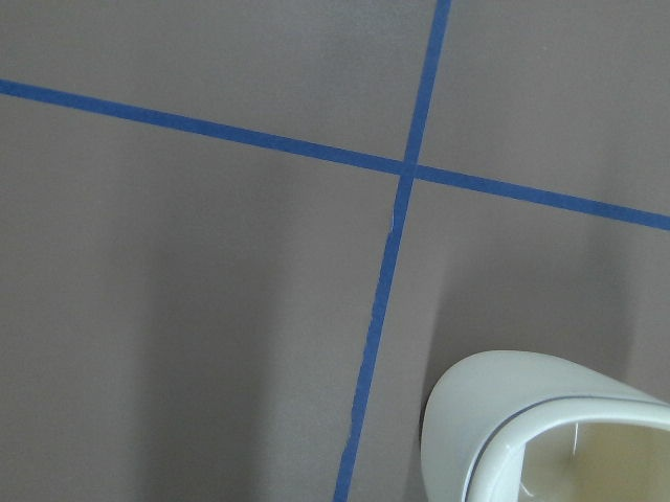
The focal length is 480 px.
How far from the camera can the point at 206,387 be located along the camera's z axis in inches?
13.61

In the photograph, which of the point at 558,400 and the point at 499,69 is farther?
the point at 499,69

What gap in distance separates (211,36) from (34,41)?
0.12 meters

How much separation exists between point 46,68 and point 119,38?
0.06 metres

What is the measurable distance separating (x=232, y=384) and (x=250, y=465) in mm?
61

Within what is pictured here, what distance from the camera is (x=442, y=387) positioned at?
0.33 meters

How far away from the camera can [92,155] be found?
0.34 m

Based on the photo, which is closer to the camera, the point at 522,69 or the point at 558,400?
the point at 558,400

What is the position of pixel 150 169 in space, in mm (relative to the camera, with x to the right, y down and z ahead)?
(-131, -56, 340)

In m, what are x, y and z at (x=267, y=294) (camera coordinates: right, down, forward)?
(-0.049, 0.032, 0.345)

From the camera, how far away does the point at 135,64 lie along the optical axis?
33.8 cm

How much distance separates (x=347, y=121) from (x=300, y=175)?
5.0cm

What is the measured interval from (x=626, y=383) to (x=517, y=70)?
23.9cm

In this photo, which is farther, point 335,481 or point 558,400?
point 335,481

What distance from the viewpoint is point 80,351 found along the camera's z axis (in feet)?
1.13

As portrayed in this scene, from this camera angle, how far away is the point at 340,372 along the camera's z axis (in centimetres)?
34.7

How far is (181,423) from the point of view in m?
0.35

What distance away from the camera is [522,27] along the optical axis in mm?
342

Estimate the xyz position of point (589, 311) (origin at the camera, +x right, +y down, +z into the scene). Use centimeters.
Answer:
(18.3, 4.5, 34.9)

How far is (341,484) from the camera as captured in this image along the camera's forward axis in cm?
35.0

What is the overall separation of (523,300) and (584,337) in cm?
5.2
